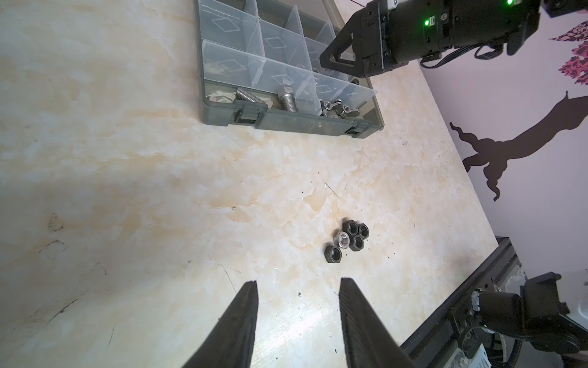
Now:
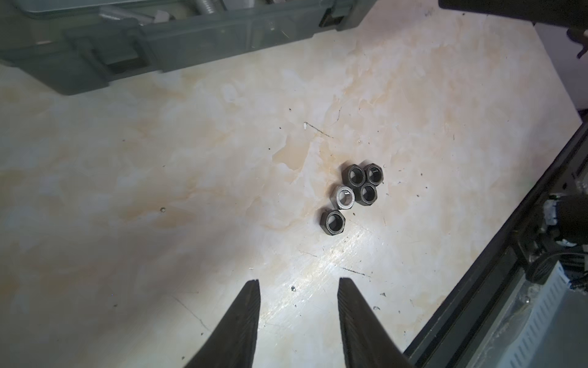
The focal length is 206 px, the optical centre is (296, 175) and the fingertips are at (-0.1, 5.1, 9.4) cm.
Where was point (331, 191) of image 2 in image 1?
[334, 233]
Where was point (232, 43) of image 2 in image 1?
[297, 126]
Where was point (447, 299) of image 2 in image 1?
[402, 346]
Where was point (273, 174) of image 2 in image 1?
[302, 209]
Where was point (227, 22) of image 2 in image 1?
[299, 117]
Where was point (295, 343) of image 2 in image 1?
[293, 338]
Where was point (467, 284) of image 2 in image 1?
[417, 338]
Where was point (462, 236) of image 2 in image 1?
[415, 299]
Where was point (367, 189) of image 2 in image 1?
[357, 239]
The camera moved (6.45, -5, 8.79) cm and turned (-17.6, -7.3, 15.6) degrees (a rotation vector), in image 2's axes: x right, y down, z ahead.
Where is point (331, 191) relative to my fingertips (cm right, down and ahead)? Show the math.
In image 1: (334, 233)
Lens distortion: small, but non-square pixels can throw off triangulation
Depth ≈ 20.8 cm
Right of the camera = (x - centre x) × depth / focal length = (331 - 296) × 20.8 / 206 = 3.5 cm
Down from the camera = (y - centre y) × depth / focal length = (191 - 175) × 20.8 / 206 = 1.6 cm
Offset = (right, down, depth) - fingertips = (3.5, 1.6, 20.8) - (-0.1, 5.1, 9.4) = (3.6, -3.5, 11.4) cm
Between the fingers? no
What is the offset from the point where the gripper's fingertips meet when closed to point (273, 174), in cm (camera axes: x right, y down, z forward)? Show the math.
In image 1: (302, 209)
Lens distortion: small
Corrected for the turn = (302, 209) rotated by (17.6, 7.3, -15.6) degrees = (329, 139)
Shift in x = 329 - 273 = 56 px
Pixels from centre = 329 - 296 = 33 px
Depth = (focal length × move right - pixels from centre × move ahead) / shift = (206 × 6.45 - 33 × 8.79) / 56 = (1328.7 - 290.07) / 56 = 1038.63 / 56 = 18.5 cm
Right of the camera = (x - centre x) × depth / focal length = (273 - 296) × 18.5 / 206 = -2.1 cm
Down from the camera = (y - centre y) × depth / focal length = (174 - 175) × 18.5 / 206 = -0.1 cm
Offset = (right, down, depth) - fingertips = (-2.1, -0.1, 18.5) - (-0.1, 5.1, 9.4) = (-2.0, -5.2, 9.1) cm
Between the fingers? no
